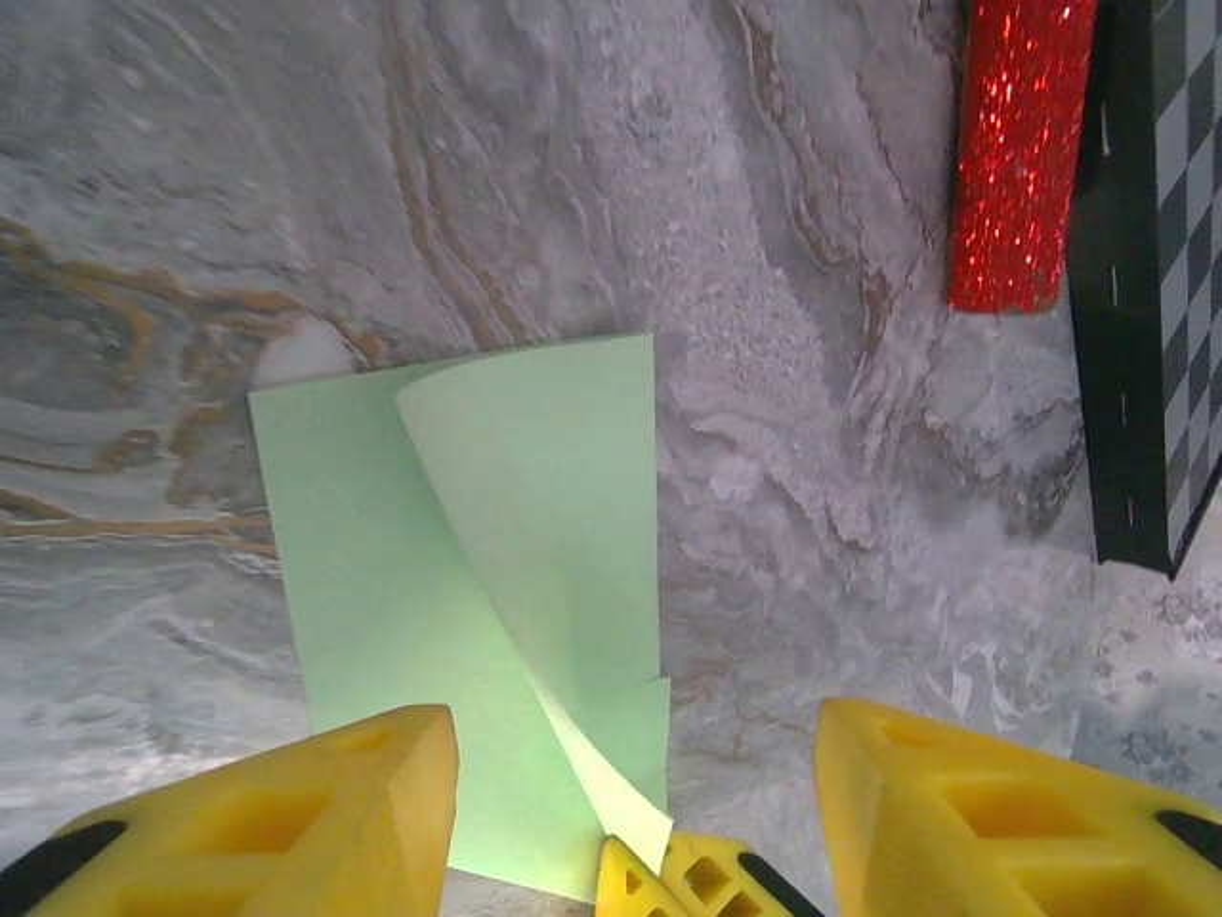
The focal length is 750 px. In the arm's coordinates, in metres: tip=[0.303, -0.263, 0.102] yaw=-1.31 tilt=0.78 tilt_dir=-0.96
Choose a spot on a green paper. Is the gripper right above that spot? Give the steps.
Green paper: pixel (382, 574)
Spot straight below the gripper: (347, 566)
Offset right in the image ≈ 0.008 m
Offset up in the image ≈ -0.004 m
Image right, in the arm's axes = (cos(yaw), sin(yaw)) = (cos(-1.31), sin(-1.31)) = (0.258, -0.966)
Image up, in the arm's axes = (-sin(yaw), cos(yaw)) = (0.966, 0.258)
Move = offset right × image right + offset up × image up = 0.008 × (0.258, -0.966) + (-0.004) × (0.966, 0.258) = (-0.002, -0.009) m
Goal = tip + move = (0.303, -0.263) + (-0.002, -0.009) = (0.301, -0.272) m
Distance to move = √((-0.002)² + (-0.009)²) = 0.009 m
Lined up (within 0.02 m)? 0.009 < 0.02, so yes
